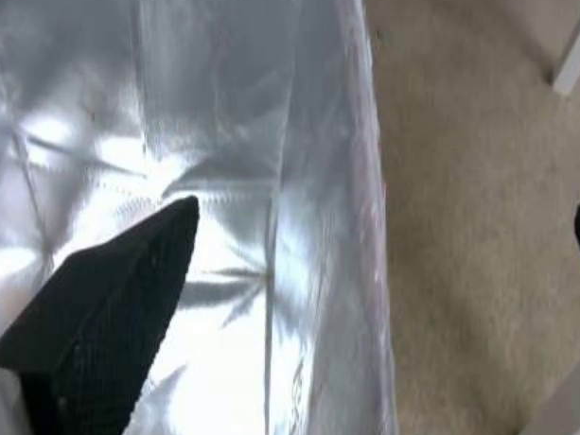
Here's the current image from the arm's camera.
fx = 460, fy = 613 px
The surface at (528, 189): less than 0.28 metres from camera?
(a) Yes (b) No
(b) No
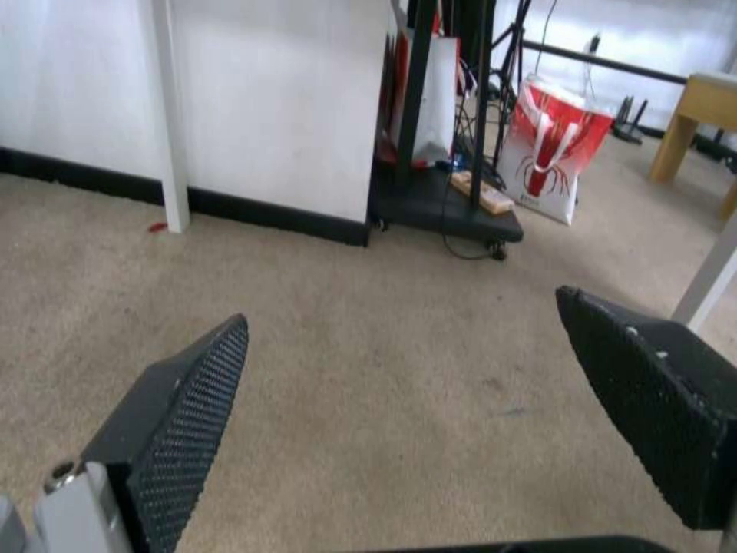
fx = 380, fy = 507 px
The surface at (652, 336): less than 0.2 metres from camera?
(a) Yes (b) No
(a) Yes
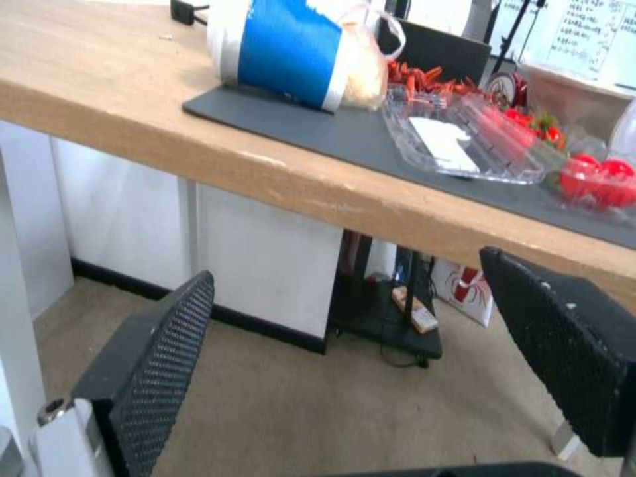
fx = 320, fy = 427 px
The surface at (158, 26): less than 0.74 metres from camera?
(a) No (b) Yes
(b) Yes
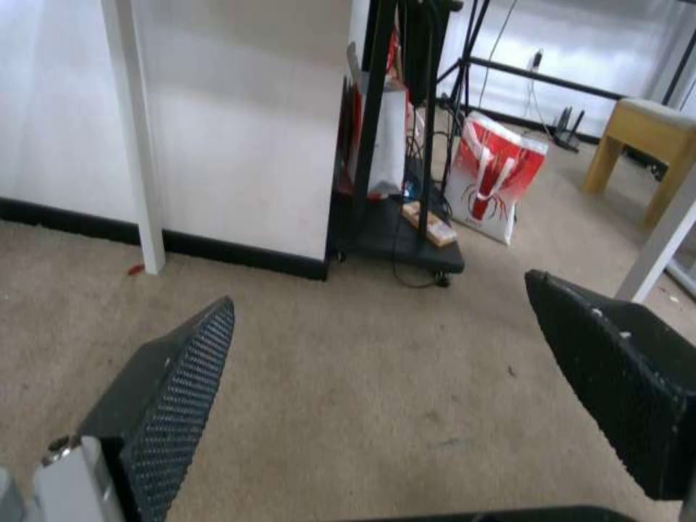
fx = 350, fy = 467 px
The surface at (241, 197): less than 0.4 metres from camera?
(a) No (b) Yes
(a) No
